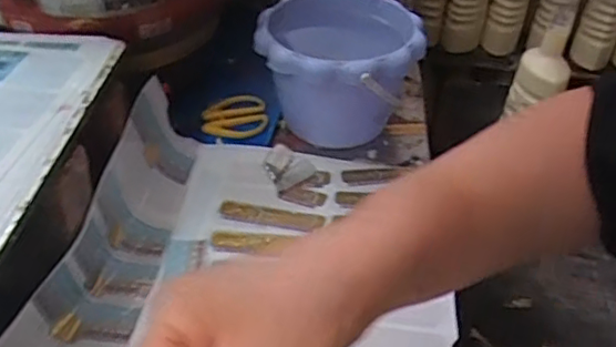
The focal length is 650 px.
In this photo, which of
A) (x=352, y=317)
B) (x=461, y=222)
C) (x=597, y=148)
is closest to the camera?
(x=352, y=317)

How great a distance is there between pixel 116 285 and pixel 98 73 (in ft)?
0.535

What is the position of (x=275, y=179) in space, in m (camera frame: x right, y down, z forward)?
(-0.031, 0.005, 0.611)

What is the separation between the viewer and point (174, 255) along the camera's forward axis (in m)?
0.538

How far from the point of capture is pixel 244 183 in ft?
1.986

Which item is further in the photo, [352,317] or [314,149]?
[314,149]

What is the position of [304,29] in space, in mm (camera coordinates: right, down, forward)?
(-4, -156, 703)

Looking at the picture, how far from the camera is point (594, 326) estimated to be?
2.679 ft

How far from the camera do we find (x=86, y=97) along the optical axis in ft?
1.554

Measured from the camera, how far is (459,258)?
32.8cm

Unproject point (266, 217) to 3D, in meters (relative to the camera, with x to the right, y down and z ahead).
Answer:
(-0.036, 0.039, 0.575)

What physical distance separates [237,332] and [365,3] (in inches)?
19.16

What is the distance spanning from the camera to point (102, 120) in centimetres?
49.2

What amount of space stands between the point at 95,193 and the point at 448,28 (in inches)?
41.34

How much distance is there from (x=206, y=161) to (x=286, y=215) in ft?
0.326

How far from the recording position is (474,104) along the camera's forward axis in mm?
1314

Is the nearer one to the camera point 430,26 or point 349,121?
point 349,121

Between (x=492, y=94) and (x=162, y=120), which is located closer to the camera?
(x=162, y=120)

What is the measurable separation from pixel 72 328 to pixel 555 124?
0.355 metres

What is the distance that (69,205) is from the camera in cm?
44.4

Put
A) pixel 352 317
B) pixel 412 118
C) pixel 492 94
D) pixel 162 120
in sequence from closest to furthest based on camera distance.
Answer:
pixel 352 317
pixel 162 120
pixel 412 118
pixel 492 94

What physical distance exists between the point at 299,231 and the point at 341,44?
9.70 inches

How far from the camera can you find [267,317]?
25.3cm
